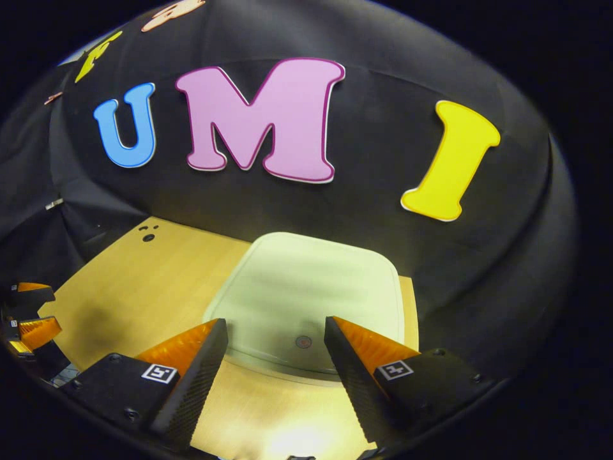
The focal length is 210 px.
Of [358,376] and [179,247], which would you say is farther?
[179,247]

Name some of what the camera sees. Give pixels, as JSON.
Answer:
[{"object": "small round button", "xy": [303, 342]}]

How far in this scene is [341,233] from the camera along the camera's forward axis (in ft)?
1.680

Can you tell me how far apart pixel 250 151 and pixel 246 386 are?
0.548m

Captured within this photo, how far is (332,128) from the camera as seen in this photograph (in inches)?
12.66

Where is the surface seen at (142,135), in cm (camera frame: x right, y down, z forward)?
(-40.4, -29.1, 34.5)

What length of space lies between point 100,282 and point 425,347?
116.2cm

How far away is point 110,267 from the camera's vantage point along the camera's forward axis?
44.8 cm

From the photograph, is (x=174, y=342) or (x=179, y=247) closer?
(x=174, y=342)

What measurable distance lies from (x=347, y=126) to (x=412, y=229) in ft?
0.979

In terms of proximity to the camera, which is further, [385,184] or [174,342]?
[385,184]

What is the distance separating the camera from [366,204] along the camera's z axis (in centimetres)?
42.6

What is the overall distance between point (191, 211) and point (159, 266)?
23.4 cm

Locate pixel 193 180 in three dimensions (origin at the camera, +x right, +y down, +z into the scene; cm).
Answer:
(-29.2, -15.3, 46.9)

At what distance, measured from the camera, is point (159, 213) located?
66.2 cm

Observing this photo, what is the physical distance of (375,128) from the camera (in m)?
0.304

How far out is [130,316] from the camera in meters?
0.336

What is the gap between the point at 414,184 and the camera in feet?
1.186
